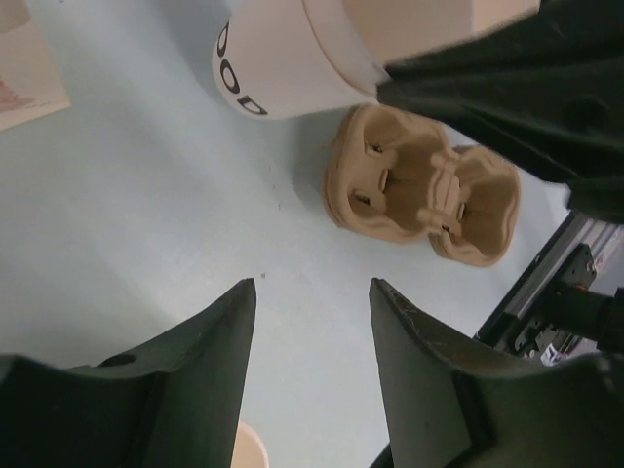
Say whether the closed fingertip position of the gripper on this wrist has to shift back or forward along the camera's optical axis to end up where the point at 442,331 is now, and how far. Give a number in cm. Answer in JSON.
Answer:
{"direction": "back", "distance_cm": 5.8}

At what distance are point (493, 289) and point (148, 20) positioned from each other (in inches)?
17.44

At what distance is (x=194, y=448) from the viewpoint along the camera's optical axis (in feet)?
0.252

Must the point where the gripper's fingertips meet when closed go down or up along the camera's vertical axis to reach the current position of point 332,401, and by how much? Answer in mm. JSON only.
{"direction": "down", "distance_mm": 138}

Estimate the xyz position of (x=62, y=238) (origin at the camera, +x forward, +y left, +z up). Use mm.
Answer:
(232, 155, -1)

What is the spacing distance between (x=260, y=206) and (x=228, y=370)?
7.83 inches

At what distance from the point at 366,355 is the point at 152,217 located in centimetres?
23.6

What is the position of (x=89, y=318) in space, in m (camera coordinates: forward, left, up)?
(0.246, 0.147, -0.053)

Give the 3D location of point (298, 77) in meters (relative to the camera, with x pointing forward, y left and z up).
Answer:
(0.169, 0.007, 0.071)

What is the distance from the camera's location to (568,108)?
3.68 inches

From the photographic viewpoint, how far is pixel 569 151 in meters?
0.120

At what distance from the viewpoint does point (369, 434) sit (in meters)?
0.391

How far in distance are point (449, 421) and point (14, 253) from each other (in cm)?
25.5

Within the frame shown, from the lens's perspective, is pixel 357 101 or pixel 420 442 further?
pixel 357 101

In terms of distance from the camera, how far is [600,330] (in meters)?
0.455

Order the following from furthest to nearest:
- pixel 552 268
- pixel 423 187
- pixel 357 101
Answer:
pixel 552 268 → pixel 423 187 → pixel 357 101

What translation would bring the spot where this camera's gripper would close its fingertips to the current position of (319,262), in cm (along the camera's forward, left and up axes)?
(17.9, -0.5, -0.4)

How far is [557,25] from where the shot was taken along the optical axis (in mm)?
97

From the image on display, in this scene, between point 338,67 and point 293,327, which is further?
point 293,327

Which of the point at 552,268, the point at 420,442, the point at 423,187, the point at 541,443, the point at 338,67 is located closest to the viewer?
the point at 541,443

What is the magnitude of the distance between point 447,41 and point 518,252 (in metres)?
0.377

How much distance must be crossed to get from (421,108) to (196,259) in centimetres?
19.5

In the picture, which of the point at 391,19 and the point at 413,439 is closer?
the point at 413,439

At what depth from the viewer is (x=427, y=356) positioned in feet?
0.245

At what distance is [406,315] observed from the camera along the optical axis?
0.333ft

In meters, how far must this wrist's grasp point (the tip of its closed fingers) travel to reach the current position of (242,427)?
0.097

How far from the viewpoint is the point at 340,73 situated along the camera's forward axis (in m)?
0.150
